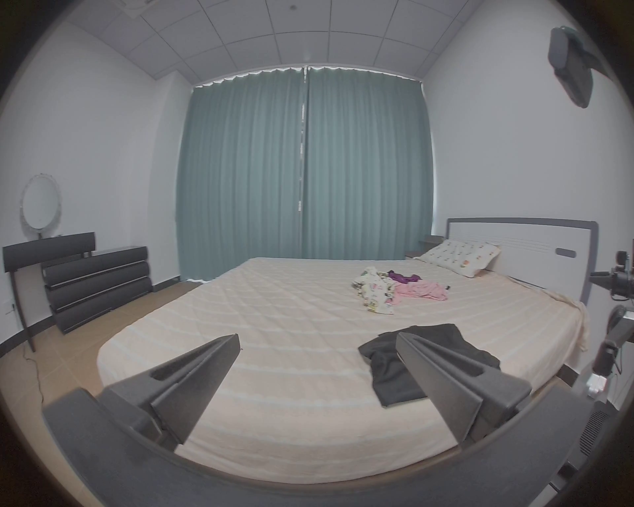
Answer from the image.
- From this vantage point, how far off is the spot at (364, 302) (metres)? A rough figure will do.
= 0.65
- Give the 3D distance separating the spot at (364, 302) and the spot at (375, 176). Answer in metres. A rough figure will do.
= 1.65
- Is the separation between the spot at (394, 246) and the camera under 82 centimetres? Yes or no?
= No
